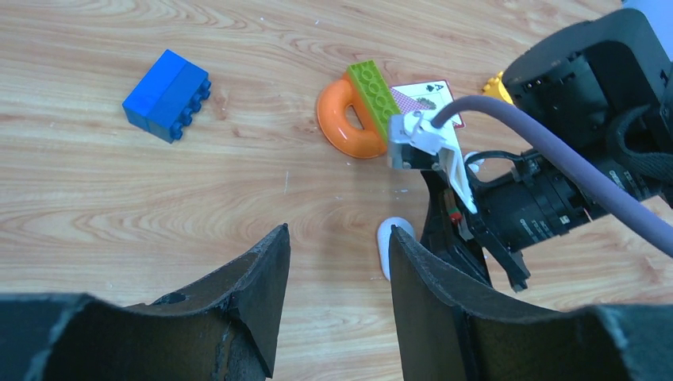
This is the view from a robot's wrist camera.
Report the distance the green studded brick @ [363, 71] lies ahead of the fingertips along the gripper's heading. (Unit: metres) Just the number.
0.246

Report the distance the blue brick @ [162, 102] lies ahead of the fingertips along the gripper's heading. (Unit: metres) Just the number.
0.149

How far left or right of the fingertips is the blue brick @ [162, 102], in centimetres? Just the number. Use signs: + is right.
-14.5

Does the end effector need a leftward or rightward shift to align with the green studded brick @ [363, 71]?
right

